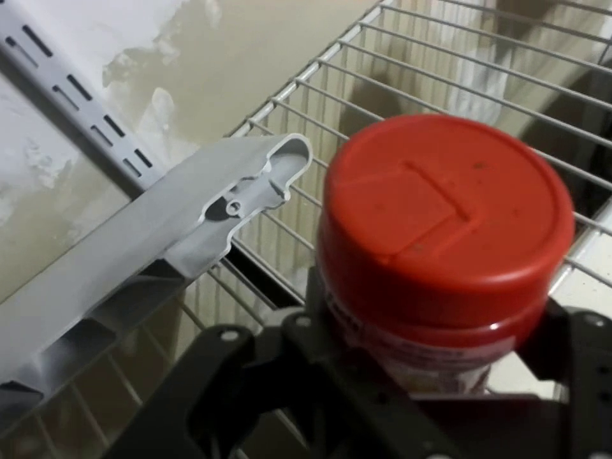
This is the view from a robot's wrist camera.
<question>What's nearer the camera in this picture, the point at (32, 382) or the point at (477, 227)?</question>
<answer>Out of the point at (32, 382) and the point at (477, 227), closest to the camera is the point at (477, 227).</answer>
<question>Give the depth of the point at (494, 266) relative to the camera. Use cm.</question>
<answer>Relative to the camera, the point at (494, 266) sits at a depth of 9.8 cm.</answer>
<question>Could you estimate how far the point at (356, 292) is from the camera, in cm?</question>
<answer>The camera is separated from the point at (356, 292) by 11.0 cm.</answer>
